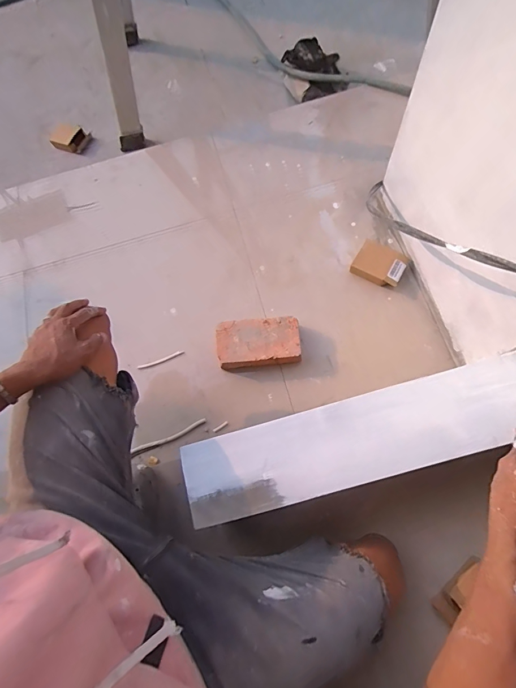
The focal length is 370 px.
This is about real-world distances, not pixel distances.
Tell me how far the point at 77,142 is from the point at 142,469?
1068 millimetres

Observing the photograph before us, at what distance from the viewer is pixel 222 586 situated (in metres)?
0.499

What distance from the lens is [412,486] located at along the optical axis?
77.5 centimetres

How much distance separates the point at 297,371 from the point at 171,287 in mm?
388

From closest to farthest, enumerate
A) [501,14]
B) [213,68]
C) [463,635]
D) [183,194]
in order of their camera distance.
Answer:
[463,635]
[501,14]
[183,194]
[213,68]

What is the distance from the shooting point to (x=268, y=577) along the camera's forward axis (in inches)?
21.38

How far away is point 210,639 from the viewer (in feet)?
1.492

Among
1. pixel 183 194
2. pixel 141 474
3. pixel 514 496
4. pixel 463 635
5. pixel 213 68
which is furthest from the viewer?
pixel 213 68

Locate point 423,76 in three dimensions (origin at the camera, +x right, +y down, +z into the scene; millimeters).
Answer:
(305, -493, 684)

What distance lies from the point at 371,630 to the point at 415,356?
523mm

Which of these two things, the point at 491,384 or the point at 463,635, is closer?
the point at 463,635

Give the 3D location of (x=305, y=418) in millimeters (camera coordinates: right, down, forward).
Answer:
(77, 121, 597)

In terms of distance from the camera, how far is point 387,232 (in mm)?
950

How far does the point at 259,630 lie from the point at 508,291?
24.31 inches

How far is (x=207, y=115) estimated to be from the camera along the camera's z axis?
1.372 metres

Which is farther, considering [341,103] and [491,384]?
[341,103]

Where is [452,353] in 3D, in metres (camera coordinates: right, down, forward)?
(0.433, 0.021, 0.824)

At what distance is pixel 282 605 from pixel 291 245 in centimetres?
77.7

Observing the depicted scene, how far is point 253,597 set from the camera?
0.502 meters

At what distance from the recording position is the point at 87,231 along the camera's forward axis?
99.7cm

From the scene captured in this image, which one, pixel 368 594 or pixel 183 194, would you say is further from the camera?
pixel 183 194

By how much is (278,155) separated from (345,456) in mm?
874

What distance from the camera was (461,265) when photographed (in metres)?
0.694
